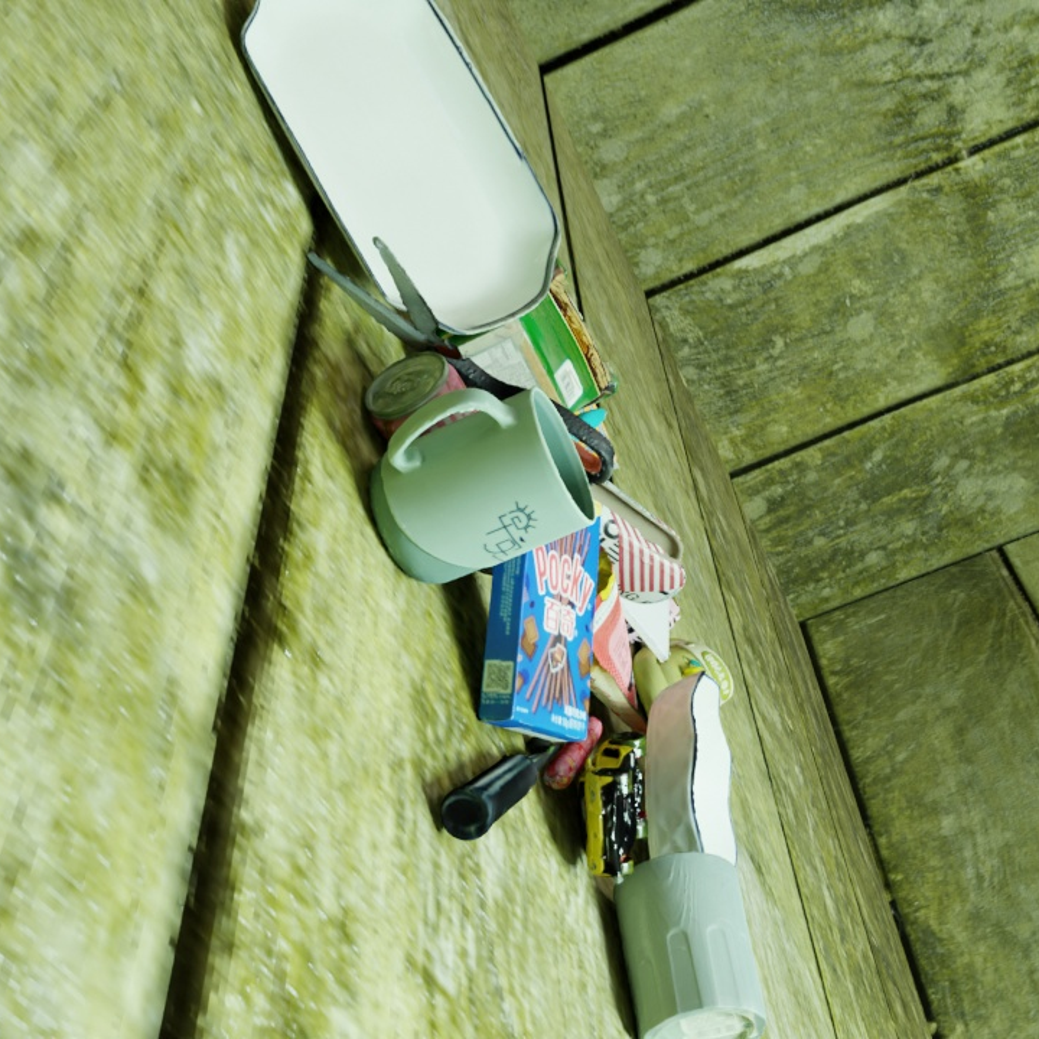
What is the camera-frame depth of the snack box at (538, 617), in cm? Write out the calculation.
Opposite edges: (594, 520), (572, 741)
Physical span across the line of sight ≈ 13.5 cm
Span in the image = √((594 - 572)² + (741 - 520)²) = 222 px
Focal length ≈ 1320 px
Distance = focal length × physical span / span in the image = 1320 × 13.5 / 222 = 80.3 cm
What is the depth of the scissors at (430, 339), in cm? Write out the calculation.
Opposite edges: (308, 255), (611, 475)
Physical span across the line of sight ≈ 23.4 cm
Span in the image = √((611 - 308)² + (475 - 255)²) = 374 px
Distance = focal length × physical span / span in the image = 1320 × 23.4 / 374 = 82.6 cm
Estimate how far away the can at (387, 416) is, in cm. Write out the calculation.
Opposite edges: (420, 351), (405, 574)
Physical span across the line of sight ≈ 13.7 cm
Span in the image = √((420 - 405)² + (574 - 351)²) = 224 px
Distance = focal length × physical span / span in the image = 1320 × 13.7 / 224 = 80.7 cm
